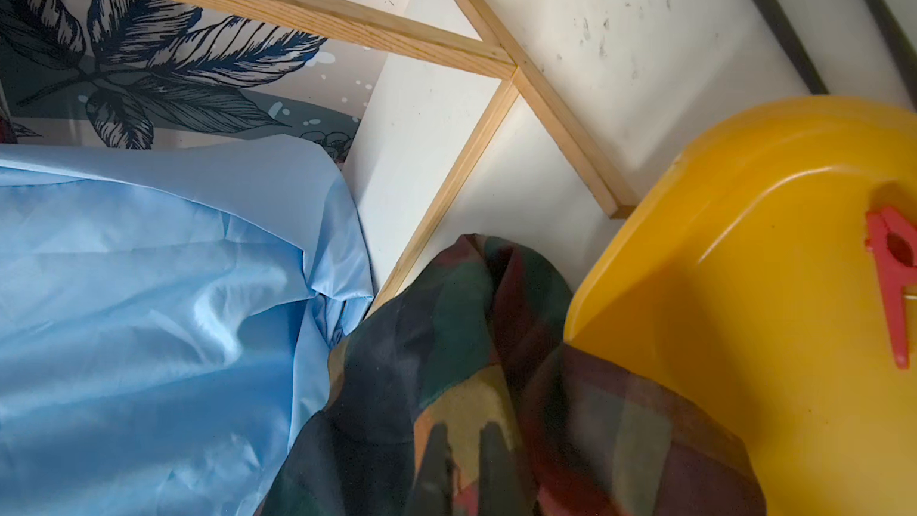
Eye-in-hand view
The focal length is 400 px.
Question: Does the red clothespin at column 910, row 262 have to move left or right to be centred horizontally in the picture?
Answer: left

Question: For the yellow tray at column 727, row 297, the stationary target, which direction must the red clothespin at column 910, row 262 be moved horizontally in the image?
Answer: left

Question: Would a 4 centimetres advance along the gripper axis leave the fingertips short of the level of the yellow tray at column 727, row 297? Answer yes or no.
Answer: yes

